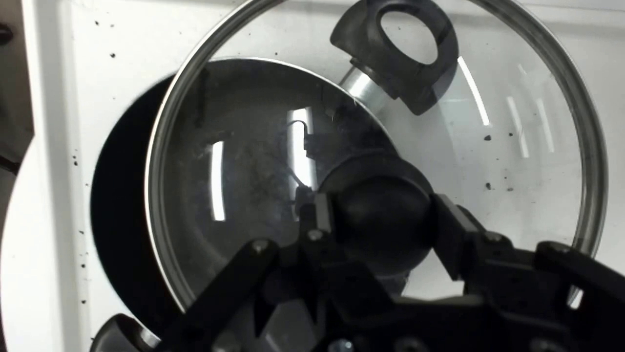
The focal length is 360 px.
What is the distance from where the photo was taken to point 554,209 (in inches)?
13.68

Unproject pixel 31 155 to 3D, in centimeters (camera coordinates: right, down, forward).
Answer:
(-32.2, -2.5, 40.9)

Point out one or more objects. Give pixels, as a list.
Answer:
- pot [119, 205]

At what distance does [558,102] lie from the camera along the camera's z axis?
326 millimetres

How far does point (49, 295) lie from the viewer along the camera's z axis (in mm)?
405

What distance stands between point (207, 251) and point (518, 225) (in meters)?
0.299

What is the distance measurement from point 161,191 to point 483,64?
0.953 feet

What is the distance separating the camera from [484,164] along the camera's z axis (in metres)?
0.345

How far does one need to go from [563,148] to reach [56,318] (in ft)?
1.847

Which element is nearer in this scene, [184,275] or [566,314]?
[566,314]

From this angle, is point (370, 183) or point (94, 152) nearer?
point (370, 183)

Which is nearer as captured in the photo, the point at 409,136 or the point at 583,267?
the point at 583,267

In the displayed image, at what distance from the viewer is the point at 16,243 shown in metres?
0.411

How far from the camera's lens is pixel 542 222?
0.352 m

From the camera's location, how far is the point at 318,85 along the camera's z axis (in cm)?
20.3

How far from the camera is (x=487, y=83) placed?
1.078 ft

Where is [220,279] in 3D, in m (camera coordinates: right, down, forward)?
(-0.026, 0.029, 0.102)

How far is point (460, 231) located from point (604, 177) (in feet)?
0.384
